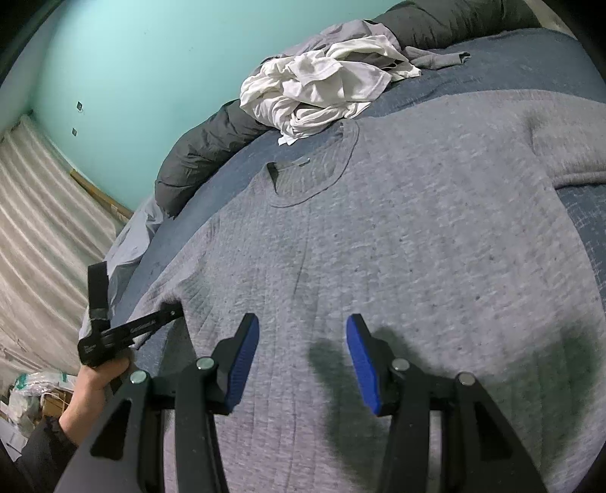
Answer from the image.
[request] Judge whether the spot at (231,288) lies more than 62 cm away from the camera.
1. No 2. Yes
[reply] 1
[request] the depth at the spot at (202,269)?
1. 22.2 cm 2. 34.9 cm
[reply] 2
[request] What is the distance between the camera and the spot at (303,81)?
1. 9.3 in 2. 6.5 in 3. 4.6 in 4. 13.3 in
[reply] 4
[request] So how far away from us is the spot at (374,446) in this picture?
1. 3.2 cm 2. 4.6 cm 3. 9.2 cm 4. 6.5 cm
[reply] 3
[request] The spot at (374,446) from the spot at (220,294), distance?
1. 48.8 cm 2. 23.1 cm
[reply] 2
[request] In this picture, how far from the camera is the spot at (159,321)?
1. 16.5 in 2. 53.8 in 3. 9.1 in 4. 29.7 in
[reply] 3
